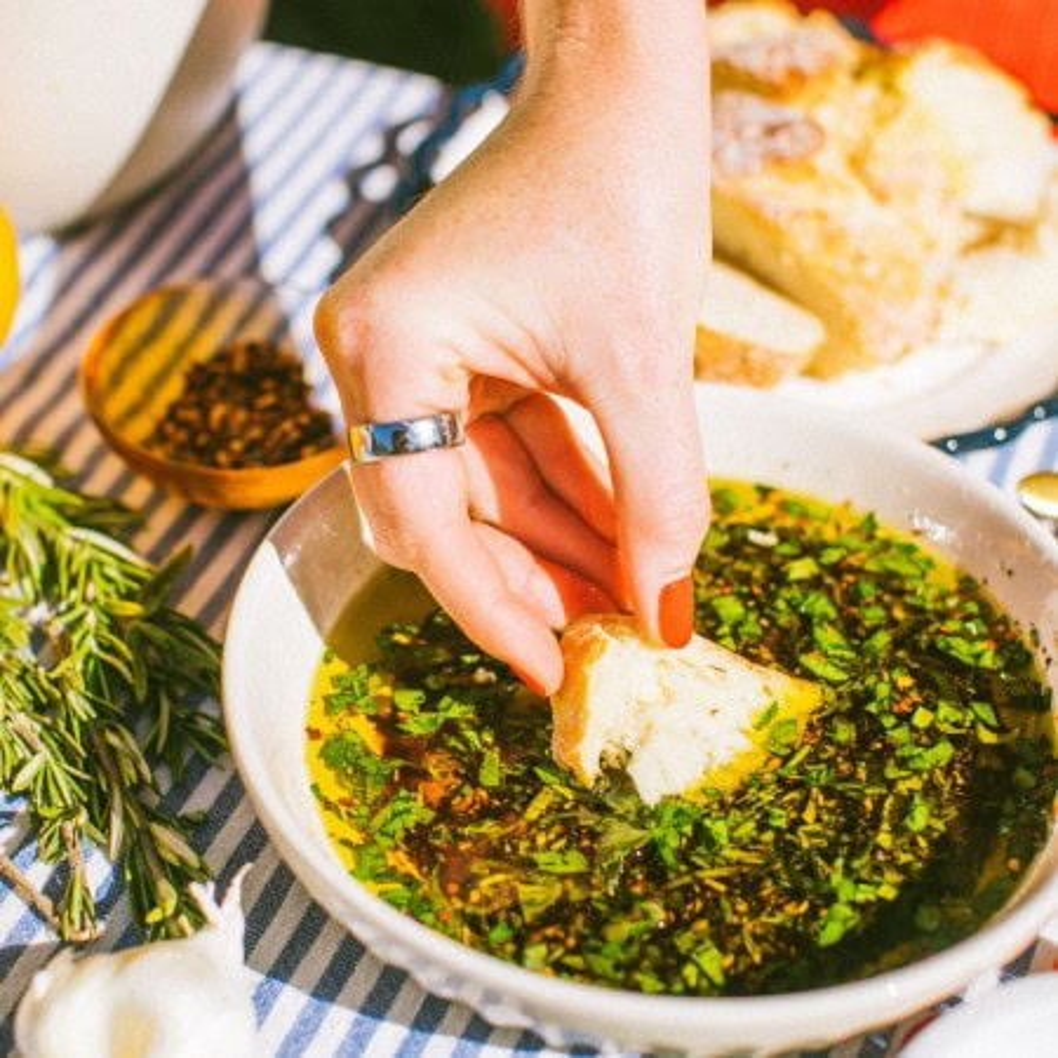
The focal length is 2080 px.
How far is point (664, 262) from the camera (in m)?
0.35
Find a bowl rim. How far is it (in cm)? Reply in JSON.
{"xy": [182, 466], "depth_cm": 41.8}
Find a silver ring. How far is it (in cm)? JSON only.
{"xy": [405, 438], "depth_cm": 35.2}
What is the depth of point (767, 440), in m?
0.42
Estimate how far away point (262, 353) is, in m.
0.45
